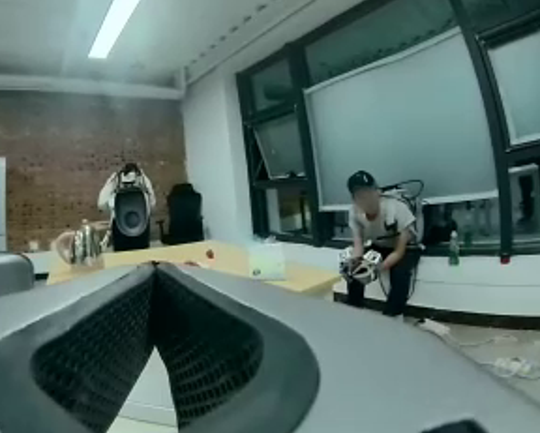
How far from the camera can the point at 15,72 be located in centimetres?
226.3

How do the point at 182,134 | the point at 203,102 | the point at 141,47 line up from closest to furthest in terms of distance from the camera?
the point at 141,47 → the point at 203,102 → the point at 182,134

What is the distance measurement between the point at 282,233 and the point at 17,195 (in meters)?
3.22

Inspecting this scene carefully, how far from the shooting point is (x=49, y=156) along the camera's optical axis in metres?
2.71

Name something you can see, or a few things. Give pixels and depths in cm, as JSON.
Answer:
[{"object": "person", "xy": [370, 229], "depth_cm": 199.9}]

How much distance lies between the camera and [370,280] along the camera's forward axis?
178.5 centimetres

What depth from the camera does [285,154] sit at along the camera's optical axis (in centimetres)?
330.5

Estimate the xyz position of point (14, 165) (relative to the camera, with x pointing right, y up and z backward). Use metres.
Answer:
(-2.960, 0.415, -2.413)

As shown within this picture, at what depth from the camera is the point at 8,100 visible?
7.254 feet

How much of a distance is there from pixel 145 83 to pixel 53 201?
2179 millimetres

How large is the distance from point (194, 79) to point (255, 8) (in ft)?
4.90

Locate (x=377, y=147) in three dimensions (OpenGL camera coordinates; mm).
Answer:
(951, 551, -2514)

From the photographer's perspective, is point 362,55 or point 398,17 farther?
point 362,55

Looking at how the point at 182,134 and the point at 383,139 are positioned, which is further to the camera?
the point at 182,134

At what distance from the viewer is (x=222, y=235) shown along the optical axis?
367.0 cm

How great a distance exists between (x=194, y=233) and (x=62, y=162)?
199.5cm

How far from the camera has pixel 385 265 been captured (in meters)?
1.87

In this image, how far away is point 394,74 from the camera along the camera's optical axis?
2251mm
